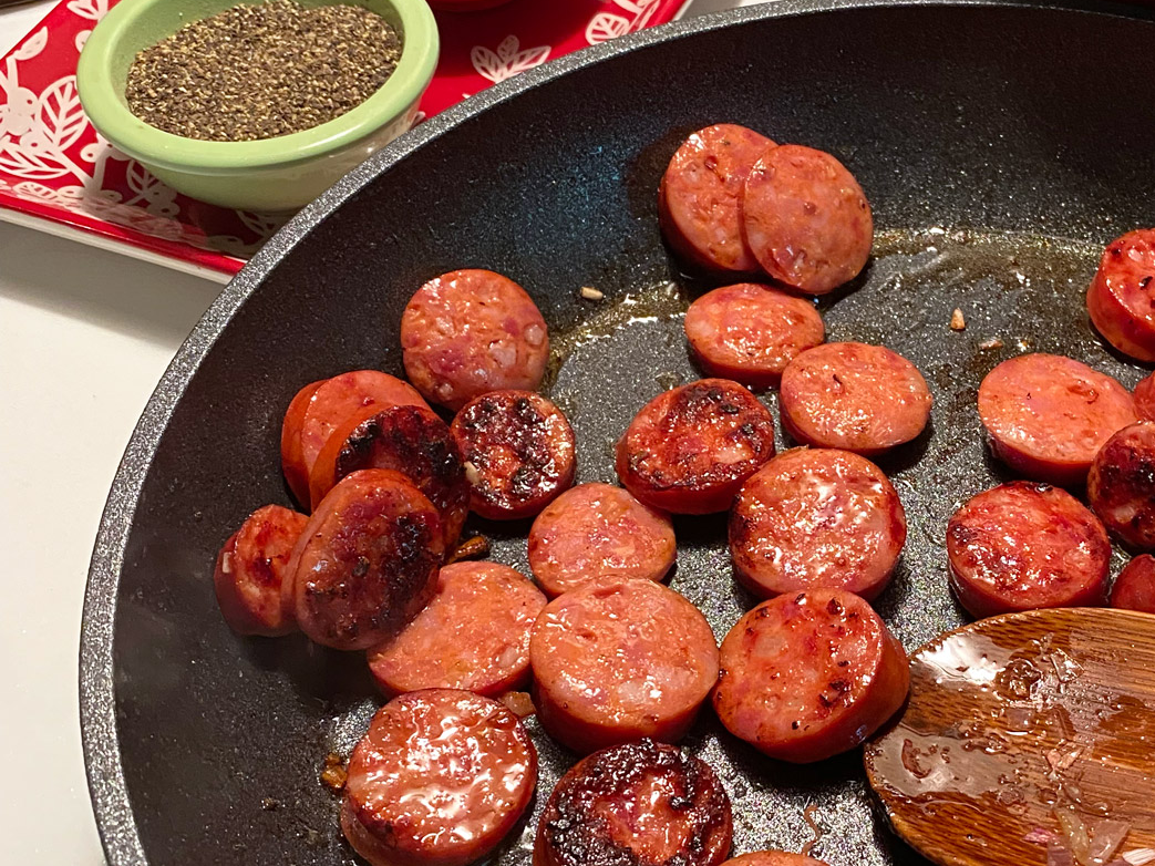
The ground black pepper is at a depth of 455 mm.
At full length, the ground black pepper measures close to 64 mm.
